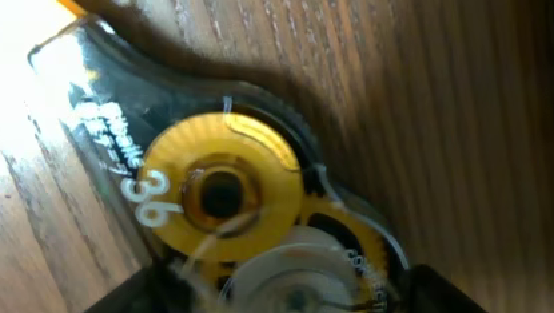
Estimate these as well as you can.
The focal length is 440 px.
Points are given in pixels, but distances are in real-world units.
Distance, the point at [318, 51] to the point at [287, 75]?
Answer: Around 0.3 in.
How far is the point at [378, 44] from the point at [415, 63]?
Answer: My estimate is 0.3 in.
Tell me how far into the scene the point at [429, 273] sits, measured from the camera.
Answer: Estimated at 3.5 in.
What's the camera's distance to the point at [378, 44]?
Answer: 3.2 in, roughly.
